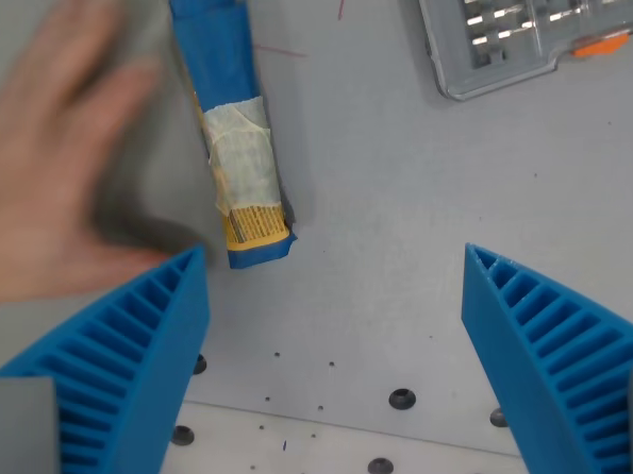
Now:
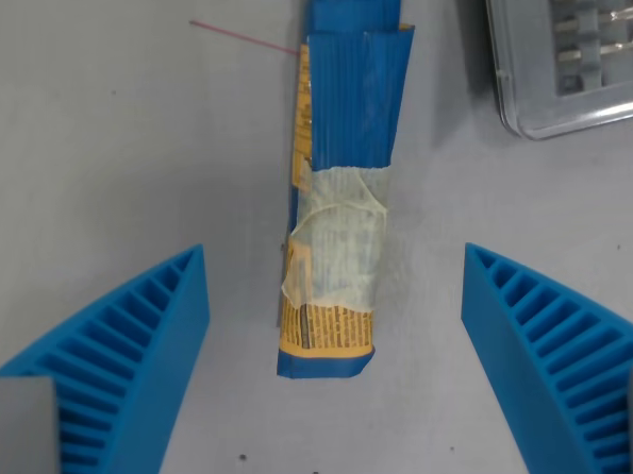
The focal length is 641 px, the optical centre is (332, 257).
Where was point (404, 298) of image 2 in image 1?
[384, 224]
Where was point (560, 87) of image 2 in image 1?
[475, 63]
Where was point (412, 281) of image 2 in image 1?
[388, 211]
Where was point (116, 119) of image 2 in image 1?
[172, 108]
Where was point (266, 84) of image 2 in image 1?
[274, 76]
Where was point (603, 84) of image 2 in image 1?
[504, 59]
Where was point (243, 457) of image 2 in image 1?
[274, 355]
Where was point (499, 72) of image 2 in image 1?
[432, 56]
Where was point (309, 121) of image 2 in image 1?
moved
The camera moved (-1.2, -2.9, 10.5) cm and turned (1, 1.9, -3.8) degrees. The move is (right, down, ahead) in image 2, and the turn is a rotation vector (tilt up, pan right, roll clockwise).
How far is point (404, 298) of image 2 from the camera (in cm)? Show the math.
In image 1: (384, 224)
Lens distortion: small
With the camera's turn undone = (384, 224) rotated by (-1, -1.9, 3.8) degrees = (364, 238)
Parallax in y = 238 - 298 = -60 px
Pixels from centre = 238 - 257 = -19 px
Depth = (focal length × move down - pixels from centre × move ahead) / parallax = (641 × (-2.9) - (-19) × 10.5) / (-60) = (-1858.9 - (-199.5)) / (-60) = -1659.4 / (-60) = 27.7 cm
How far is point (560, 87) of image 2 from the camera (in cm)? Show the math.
In image 1: (475, 63)
Lens distortion: small
With the camera's turn undone = (475, 63) rotated by (-1, -1.9, 3.8) degrees = (464, 86)
Parallax in x = 464 - 560 = -96 px
Pixels from centre = 464 - 332 = 132 px
Depth = (focal length × move right - pixels from centre × move ahead) / parallax = (641 × (-1.2) - 132 × 10.5) / (-96) = (-769.2 - 1386) / (-96) = -2155.2 / (-96) = 22.4 cm
